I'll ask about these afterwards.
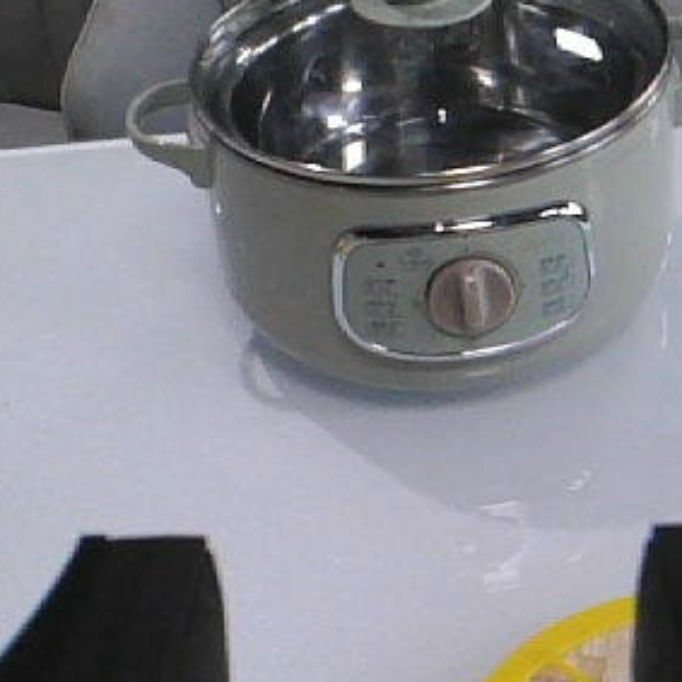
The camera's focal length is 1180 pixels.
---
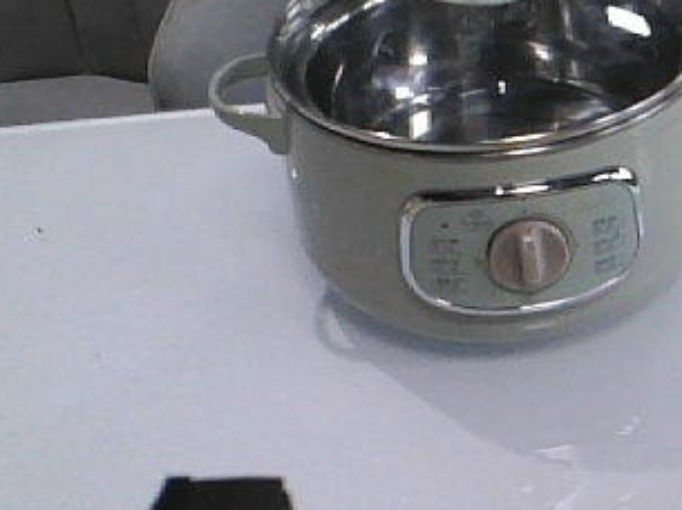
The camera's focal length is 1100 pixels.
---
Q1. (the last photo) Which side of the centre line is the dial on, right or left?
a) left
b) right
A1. b

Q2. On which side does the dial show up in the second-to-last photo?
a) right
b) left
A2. a

